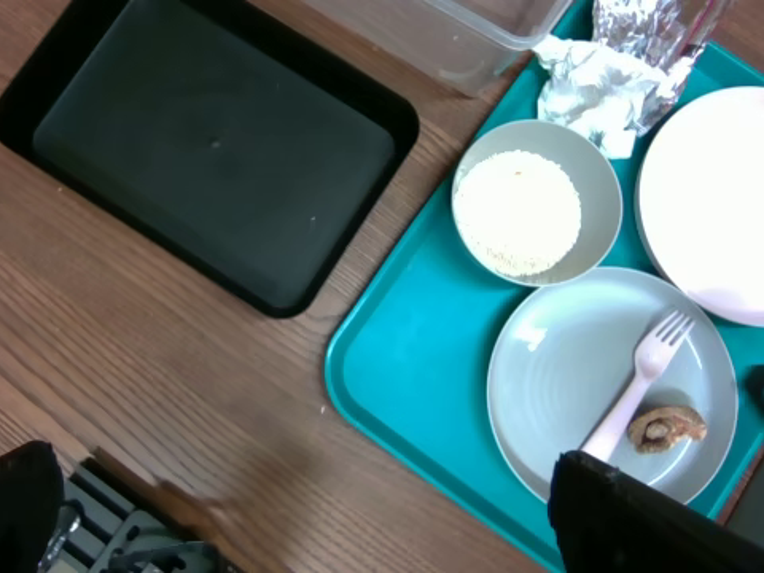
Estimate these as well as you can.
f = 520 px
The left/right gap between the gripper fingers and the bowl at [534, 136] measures 6.6 inches to the right.
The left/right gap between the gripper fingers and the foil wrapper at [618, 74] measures 8.9 inches to the right.
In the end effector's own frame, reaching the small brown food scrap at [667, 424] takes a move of 10.4 inches to the right, 7.2 inches down and 8.8 inches forward.
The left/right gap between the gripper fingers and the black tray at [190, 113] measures 3.7 inches to the left.
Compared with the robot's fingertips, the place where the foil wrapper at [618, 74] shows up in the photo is higher.
